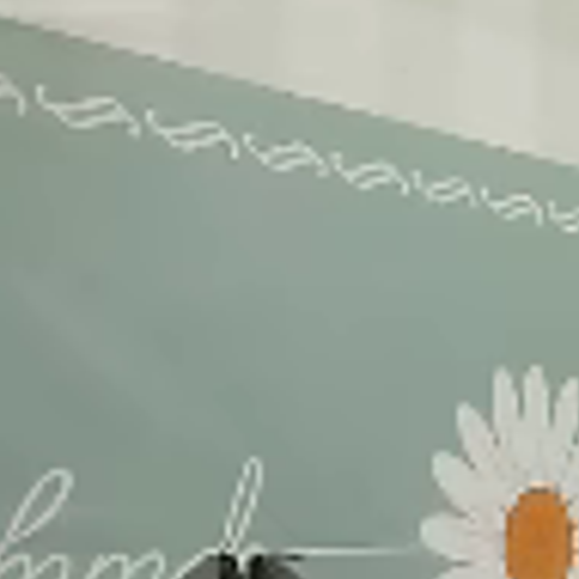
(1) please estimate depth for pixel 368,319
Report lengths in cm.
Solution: 44.5 cm
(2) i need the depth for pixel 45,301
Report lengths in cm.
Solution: 36.4 cm
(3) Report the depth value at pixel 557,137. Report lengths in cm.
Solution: 51.8 cm
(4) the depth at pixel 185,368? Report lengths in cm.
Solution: 39.3 cm
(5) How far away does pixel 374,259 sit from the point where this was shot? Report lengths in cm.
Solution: 44.9 cm
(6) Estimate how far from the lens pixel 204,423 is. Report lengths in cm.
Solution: 39.6 cm
